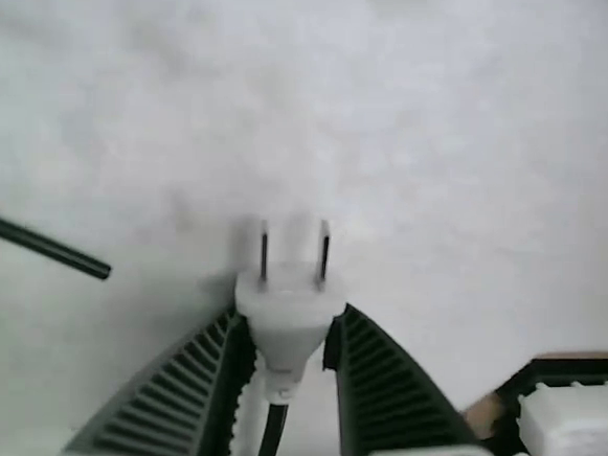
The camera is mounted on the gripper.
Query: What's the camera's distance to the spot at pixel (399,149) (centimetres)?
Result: It's about 10.8 cm away.
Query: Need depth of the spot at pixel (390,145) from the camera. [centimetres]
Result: Close to 10.7 cm.
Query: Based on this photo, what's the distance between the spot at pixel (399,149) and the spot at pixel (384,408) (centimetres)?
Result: approx 5.5 cm
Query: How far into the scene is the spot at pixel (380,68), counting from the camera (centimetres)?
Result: Maybe 9.6 cm.
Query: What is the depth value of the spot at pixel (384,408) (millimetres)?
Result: Roughly 89 mm from the viewpoint.
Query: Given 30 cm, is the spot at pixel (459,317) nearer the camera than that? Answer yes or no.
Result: Yes.
